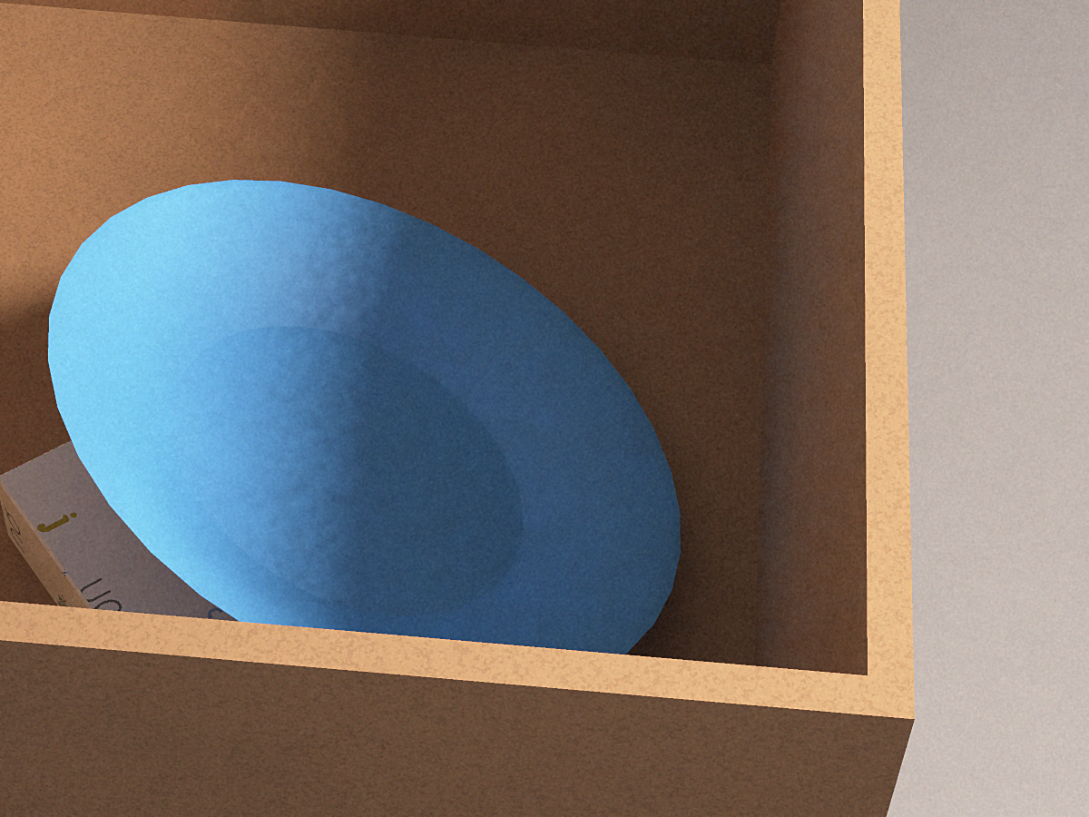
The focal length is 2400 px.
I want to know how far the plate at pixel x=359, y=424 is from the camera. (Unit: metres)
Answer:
0.665
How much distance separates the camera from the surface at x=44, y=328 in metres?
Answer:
0.725
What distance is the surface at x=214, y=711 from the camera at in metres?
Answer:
0.409
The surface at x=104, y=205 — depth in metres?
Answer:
0.758
